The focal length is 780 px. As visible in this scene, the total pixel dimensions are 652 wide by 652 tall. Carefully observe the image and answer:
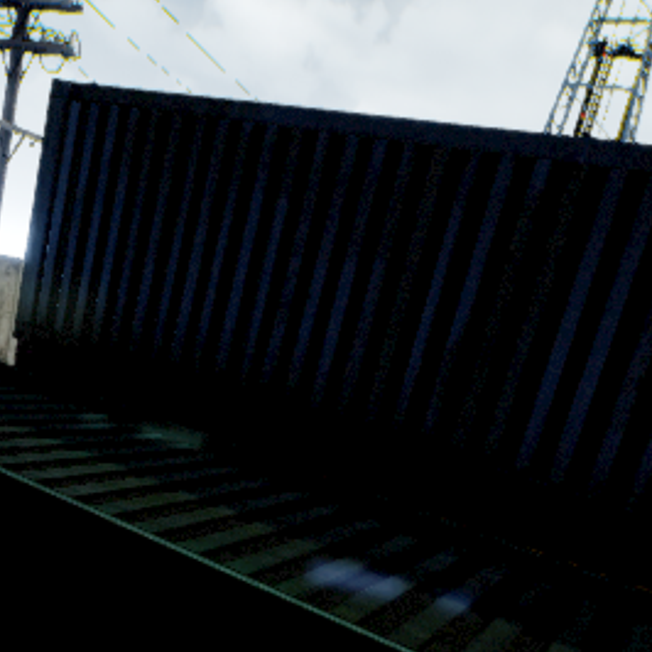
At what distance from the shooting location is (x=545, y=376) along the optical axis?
22.9 feet

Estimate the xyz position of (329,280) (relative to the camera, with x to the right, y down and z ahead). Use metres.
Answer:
(0.00, -0.37, 7.95)

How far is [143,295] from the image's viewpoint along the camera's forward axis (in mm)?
8896

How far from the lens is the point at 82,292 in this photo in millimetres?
9291

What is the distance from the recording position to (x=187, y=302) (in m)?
8.63

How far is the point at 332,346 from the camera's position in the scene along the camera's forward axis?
785 centimetres

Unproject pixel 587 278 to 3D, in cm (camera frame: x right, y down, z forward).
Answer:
(211, -31, 693)

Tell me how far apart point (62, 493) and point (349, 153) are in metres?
5.01

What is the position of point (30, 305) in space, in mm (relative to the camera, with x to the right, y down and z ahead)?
(-3636, -214, 9566)

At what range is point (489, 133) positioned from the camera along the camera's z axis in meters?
7.40

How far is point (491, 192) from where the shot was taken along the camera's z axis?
24.1 feet

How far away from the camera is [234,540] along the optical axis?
4140mm

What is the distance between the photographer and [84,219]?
30.8 ft
